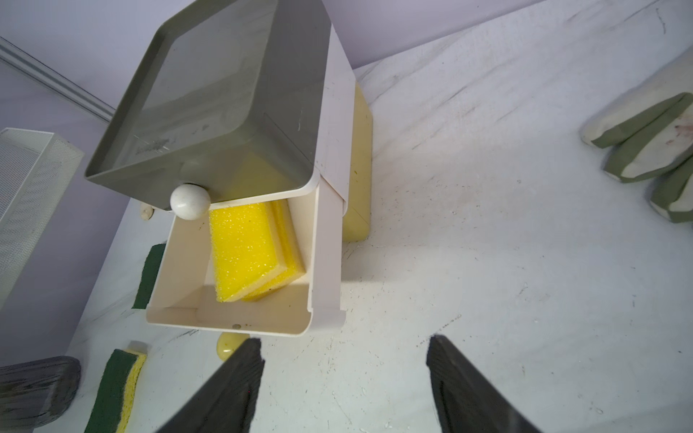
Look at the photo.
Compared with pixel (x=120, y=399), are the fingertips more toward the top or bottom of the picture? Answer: top
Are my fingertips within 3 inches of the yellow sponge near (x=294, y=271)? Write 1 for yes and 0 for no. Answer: 0
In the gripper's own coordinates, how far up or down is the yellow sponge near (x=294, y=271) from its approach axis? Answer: down 2.6 inches
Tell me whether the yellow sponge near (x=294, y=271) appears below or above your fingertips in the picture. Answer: above
